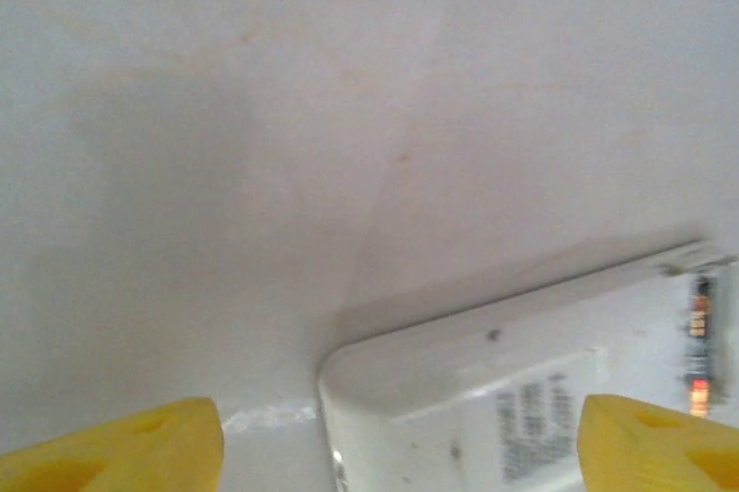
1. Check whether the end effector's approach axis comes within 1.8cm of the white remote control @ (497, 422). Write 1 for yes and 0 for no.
0
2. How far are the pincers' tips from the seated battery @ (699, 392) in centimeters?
around 10.7cm
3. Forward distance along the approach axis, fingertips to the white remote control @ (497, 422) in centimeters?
around 1.9cm
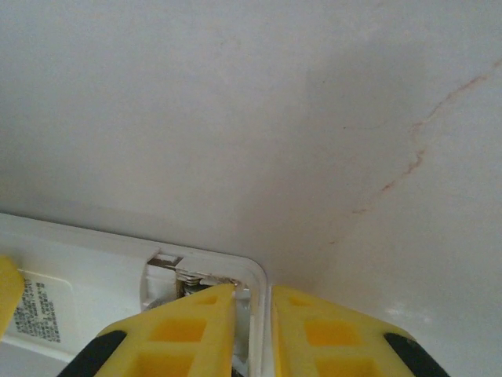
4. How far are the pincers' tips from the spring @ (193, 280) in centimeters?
around 1.9cm
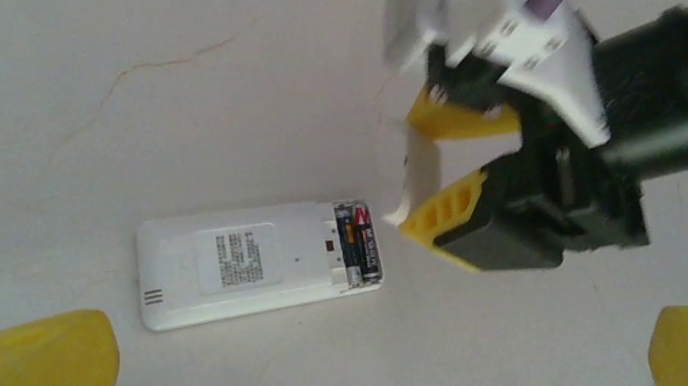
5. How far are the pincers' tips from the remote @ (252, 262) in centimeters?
around 18.9cm
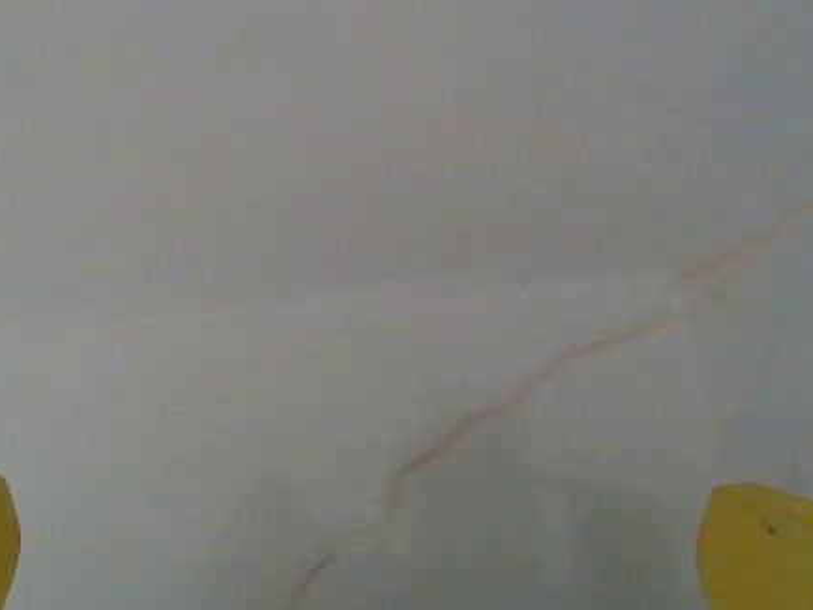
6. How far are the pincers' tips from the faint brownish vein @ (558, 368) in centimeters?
around 7.4cm
